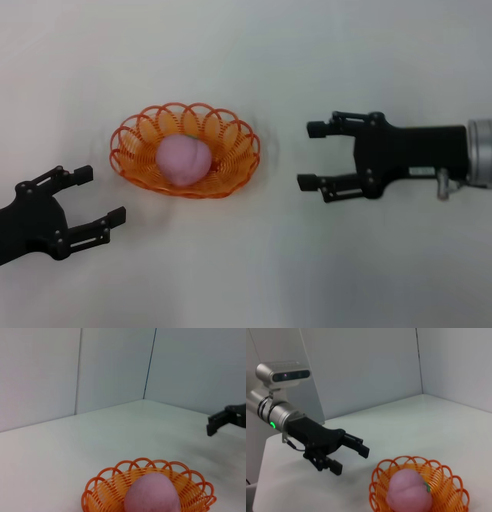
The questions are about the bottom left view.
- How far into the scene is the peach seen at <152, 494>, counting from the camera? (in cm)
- Roughly 24.0 cm
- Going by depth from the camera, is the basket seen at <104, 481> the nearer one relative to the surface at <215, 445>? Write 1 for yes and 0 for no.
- 1
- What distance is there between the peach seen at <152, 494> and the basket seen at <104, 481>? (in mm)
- Roughly 71 mm
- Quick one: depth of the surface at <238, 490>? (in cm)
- Roughly 36.5 cm
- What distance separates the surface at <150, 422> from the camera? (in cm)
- Roughly 62.6 cm
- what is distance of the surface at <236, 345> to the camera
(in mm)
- Roughly 708 mm
